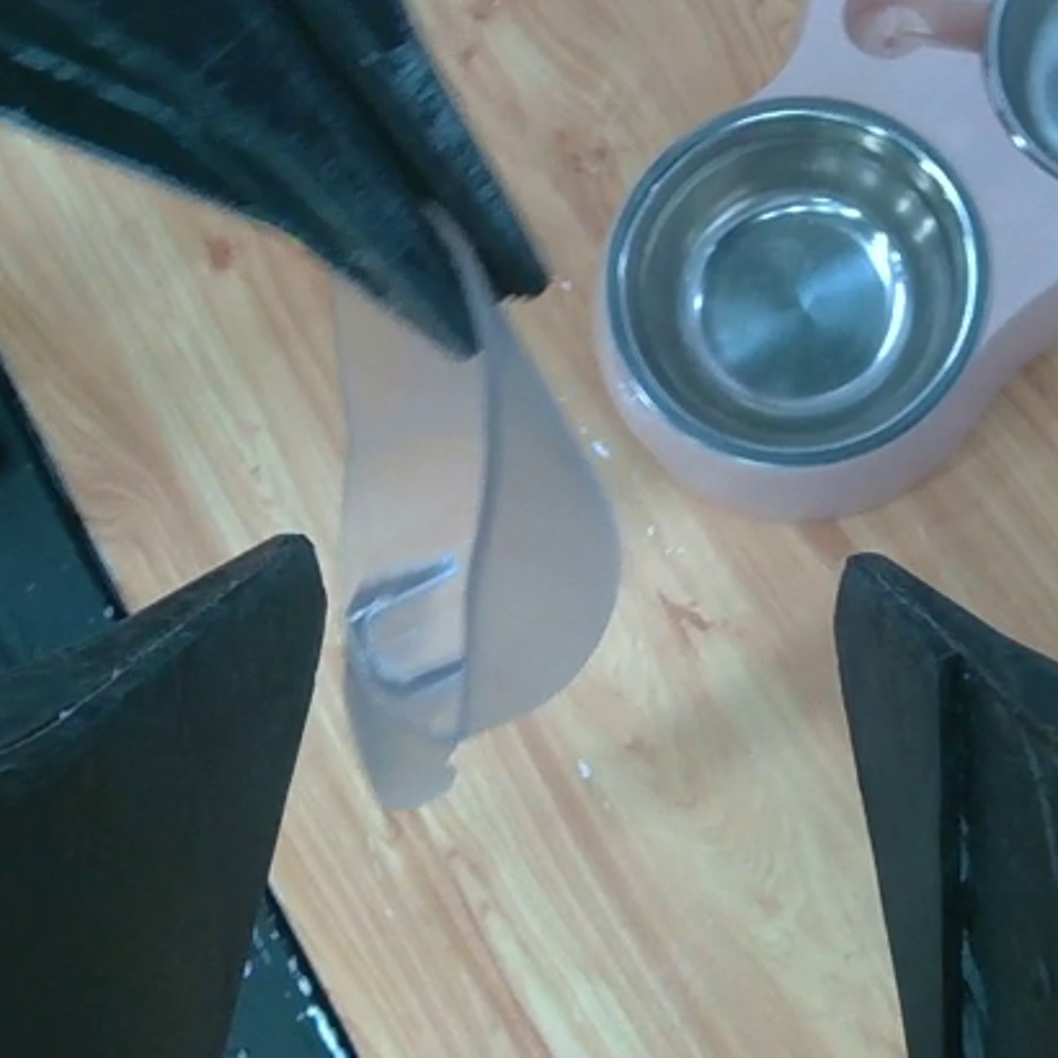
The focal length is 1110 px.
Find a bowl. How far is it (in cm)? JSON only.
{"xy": [793, 251], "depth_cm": 43.1}
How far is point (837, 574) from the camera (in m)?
0.426
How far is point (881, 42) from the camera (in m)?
0.406
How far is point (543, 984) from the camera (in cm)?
42.5
